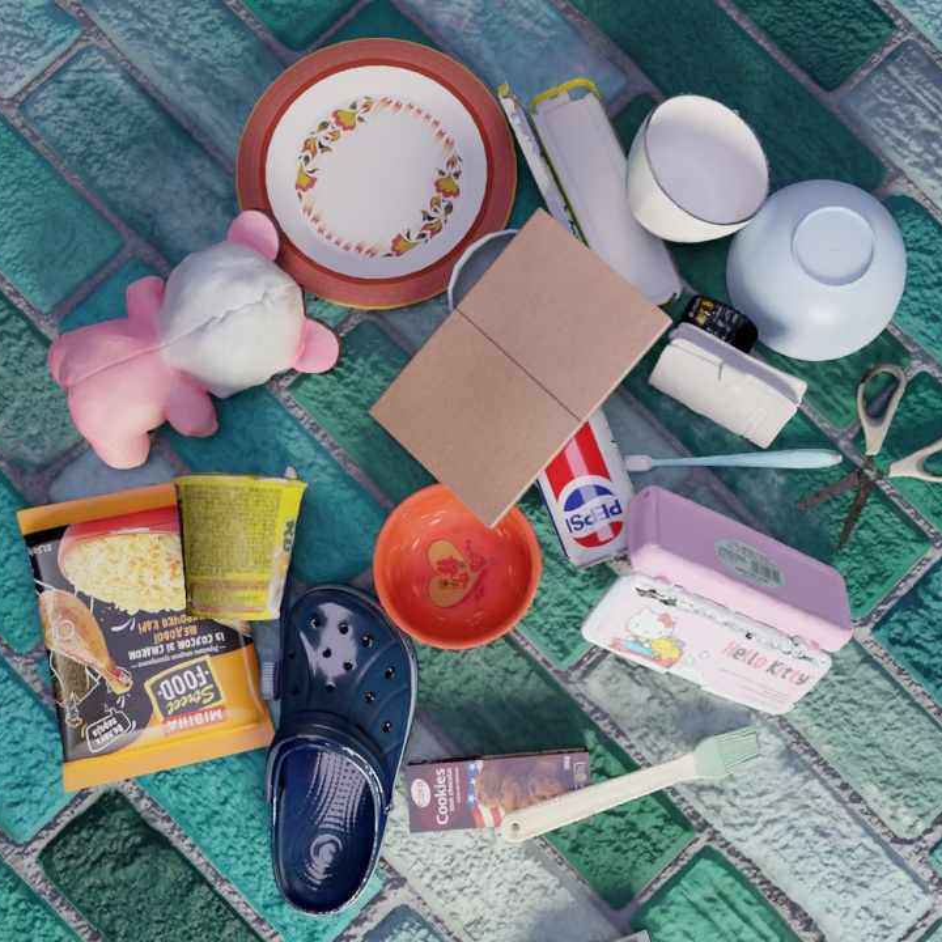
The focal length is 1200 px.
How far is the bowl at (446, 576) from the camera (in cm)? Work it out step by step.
Opposite edges: (372, 567), (541, 567)
Actual span across the line of sight ≈ 13.4 cm
Span in pixels = 541 - 372 = 169 px
Distance = focal length · actual span / span in pixels = 1200 · 13.4 / 169 = 95.1 cm
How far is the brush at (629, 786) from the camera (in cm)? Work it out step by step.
Opposite edges: (499, 826), (759, 743)
Actual span across the line of sight ≈ 21.0 cm
Span in pixels = √((759 - 499)² + (826 - 743)²) = 273 px
Distance = focal length · actual span / span in pixels = 1200 · 21.0 / 273 = 92.3 cm
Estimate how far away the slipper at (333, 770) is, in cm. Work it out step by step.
Opposite edges: (356, 588), (322, 915)
Actual span across the line of sight ≈ 25.0 cm
Span in pixels = √((356 - 322)² + (915 - 588)²) = 329 px
Distance = focal length · actual span / span in pixels = 1200 · 25.0 / 329 = 91.2 cm
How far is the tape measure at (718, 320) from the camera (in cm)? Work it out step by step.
Opposite edges: (686, 305), (757, 339)
Actual span across the line of sight ≈ 6.3 cm
Span in pixels = √((757 - 686)² + (339 - 305)²) = 79 px
Distance = focal length · actual span / span in pixels = 1200 · 6.3 / 79 = 95.7 cm
